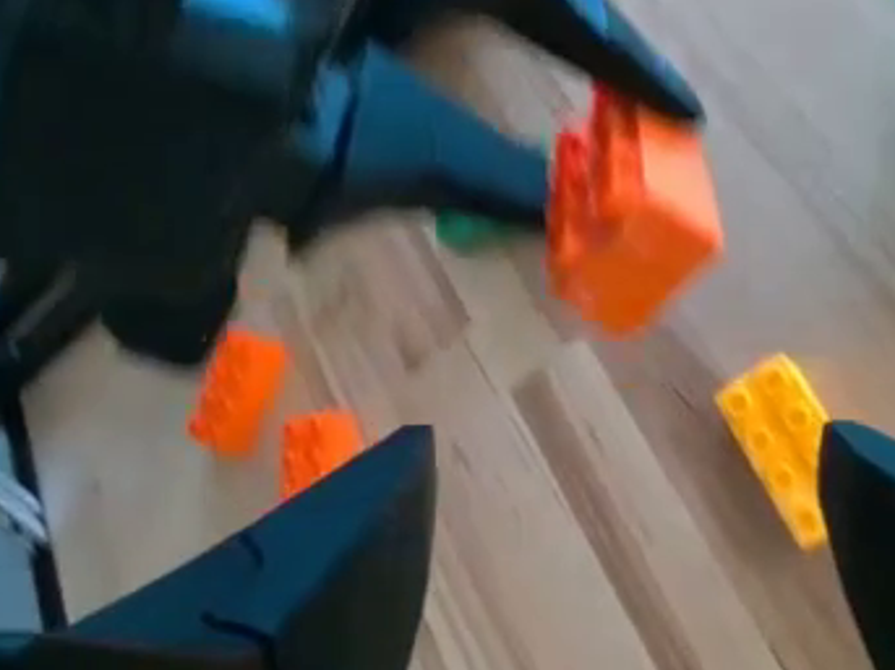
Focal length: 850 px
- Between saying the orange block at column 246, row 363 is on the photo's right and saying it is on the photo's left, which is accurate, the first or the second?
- the second
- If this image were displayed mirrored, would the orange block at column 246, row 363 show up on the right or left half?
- right
